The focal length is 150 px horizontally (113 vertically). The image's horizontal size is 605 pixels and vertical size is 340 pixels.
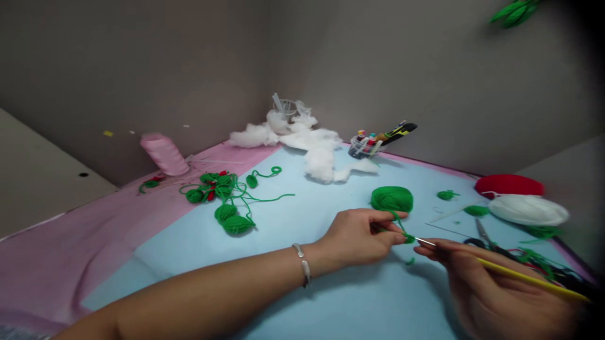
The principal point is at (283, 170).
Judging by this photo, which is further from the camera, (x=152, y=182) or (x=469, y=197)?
(x=469, y=197)

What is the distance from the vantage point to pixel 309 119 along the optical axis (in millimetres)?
486

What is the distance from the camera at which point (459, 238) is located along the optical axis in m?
0.263

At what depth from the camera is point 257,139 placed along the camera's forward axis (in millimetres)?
427

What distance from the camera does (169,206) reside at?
0.267 metres

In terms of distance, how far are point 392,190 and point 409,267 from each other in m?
0.153

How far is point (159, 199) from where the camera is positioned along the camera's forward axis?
0.913 ft

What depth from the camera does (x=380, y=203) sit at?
27.9 centimetres

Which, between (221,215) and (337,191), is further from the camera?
(337,191)

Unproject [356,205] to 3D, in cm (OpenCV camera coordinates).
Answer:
(15.3, 9.8, 31.0)

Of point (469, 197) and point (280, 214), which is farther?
point (469, 197)

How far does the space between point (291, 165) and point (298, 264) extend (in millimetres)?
285

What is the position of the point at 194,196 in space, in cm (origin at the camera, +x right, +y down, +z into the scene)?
(-16.0, 6.4, 26.6)

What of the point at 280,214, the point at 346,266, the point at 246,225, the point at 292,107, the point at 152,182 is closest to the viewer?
the point at 346,266

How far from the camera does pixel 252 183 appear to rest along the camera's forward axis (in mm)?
327

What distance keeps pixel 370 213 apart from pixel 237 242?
0.658ft

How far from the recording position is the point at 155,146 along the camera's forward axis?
26.7 centimetres

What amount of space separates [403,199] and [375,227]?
4.01 inches

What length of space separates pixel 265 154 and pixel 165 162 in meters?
0.235

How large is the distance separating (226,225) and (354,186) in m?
0.293

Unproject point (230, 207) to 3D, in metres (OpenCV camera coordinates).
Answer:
(-0.088, 0.083, 0.248)

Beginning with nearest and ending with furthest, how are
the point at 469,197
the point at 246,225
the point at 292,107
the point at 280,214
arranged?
the point at 246,225
the point at 280,214
the point at 469,197
the point at 292,107

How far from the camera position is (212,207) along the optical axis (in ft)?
0.899
